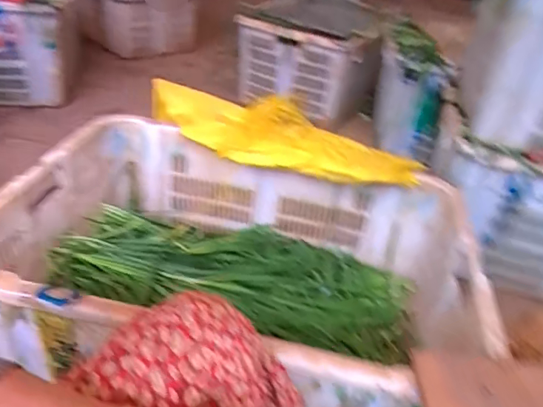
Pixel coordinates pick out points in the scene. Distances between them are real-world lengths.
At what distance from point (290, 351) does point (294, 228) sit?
470 millimetres

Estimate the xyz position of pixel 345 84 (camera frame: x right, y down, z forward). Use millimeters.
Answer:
(277, -443, 1724)

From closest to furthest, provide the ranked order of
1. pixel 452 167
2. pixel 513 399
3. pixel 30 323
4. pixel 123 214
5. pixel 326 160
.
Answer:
pixel 513 399
pixel 30 323
pixel 326 160
pixel 123 214
pixel 452 167

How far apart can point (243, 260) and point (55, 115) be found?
124.7 cm

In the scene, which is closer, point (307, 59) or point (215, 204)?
point (215, 204)

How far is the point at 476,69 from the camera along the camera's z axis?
0.999 metres

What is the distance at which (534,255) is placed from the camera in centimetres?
108.0

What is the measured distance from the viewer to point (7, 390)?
12.08 inches

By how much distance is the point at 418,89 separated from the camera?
4.669ft

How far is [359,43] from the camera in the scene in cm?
159.3

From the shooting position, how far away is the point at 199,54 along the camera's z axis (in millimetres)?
2224

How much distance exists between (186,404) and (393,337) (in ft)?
1.549

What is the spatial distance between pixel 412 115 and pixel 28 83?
4.520ft

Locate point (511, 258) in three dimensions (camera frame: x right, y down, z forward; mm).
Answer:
(570, 131, 1097)

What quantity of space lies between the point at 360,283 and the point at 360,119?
113.5 cm

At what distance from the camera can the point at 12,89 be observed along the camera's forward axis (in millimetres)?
1710

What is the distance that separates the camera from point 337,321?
71.3 cm

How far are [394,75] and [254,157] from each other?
2.915 ft

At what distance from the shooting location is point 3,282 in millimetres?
517

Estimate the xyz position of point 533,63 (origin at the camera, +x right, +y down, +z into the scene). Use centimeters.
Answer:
(49.3, -26.4, 86.9)

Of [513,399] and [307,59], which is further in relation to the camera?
[307,59]

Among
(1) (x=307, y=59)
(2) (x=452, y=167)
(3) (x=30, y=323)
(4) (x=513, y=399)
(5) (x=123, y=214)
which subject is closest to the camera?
(4) (x=513, y=399)

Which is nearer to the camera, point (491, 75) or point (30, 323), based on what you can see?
point (30, 323)
